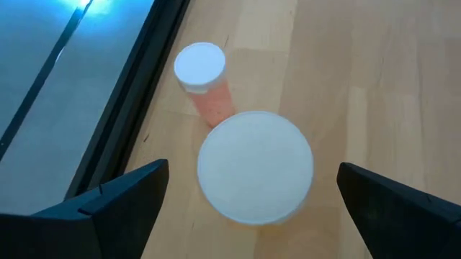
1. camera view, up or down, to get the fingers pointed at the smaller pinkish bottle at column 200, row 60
Up, toward the smaller pinkish bottle.
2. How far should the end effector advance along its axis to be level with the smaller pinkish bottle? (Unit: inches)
About 1.0 inches.
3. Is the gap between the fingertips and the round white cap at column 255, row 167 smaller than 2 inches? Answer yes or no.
yes
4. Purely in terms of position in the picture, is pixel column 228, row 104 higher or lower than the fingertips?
In the picture, pixel column 228, row 104 appears higher than the fingertips.
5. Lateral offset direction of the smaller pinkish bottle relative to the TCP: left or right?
Left, judging by the image.
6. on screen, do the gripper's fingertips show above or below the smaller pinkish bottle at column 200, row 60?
In the camera image, the gripper's fingertips are below the smaller pinkish bottle at column 200, row 60.
